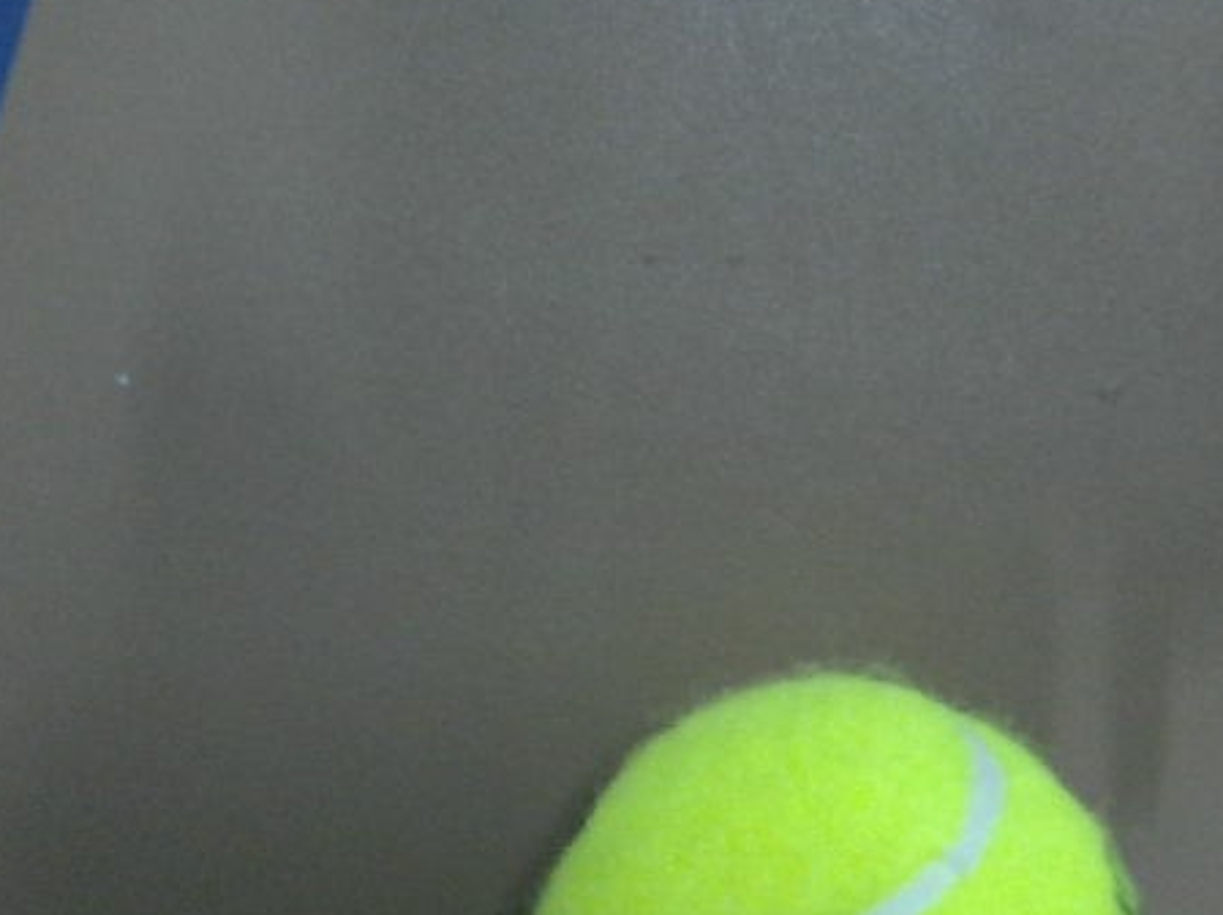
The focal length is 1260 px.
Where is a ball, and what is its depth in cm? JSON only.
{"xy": [829, 840], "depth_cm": 11.7}
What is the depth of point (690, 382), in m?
0.171
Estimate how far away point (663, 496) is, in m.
0.170
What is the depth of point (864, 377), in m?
0.173
